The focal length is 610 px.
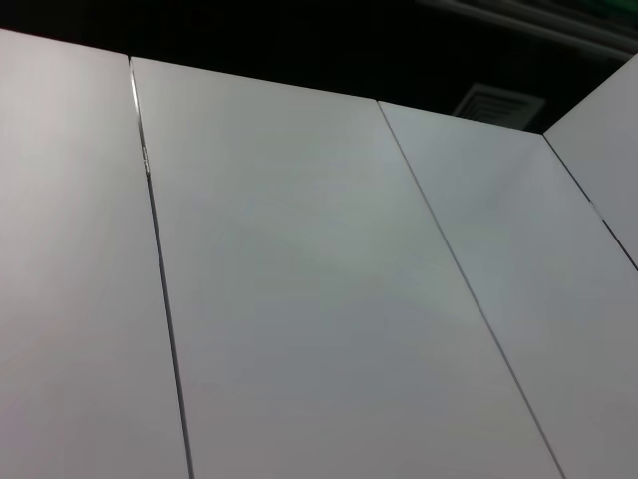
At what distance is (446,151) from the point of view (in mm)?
909

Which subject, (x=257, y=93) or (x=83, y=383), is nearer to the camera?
(x=83, y=383)

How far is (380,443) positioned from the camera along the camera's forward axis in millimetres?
522

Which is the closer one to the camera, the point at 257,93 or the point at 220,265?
the point at 220,265

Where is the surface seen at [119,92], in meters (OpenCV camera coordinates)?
(-0.212, -0.165, 0.673)

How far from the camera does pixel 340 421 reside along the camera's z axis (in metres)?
0.52

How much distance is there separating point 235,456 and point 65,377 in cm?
13.9

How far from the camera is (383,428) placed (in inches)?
21.01

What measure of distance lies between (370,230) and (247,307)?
209mm

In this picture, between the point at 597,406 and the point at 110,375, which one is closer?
the point at 110,375

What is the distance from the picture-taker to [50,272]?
0.50 m

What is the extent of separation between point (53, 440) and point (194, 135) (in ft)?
1.21

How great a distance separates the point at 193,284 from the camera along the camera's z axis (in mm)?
547

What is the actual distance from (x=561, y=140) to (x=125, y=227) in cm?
87.0

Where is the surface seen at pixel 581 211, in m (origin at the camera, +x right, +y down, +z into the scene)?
(0.428, -0.050, 0.974)

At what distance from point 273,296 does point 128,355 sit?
0.15 m

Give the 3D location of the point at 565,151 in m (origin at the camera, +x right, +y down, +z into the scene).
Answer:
(0.458, -0.165, 1.108)

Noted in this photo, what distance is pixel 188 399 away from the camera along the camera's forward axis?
0.48 m

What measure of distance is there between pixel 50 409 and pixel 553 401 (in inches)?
19.52

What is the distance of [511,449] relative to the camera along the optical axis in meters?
0.58

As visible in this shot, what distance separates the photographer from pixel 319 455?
1.612ft
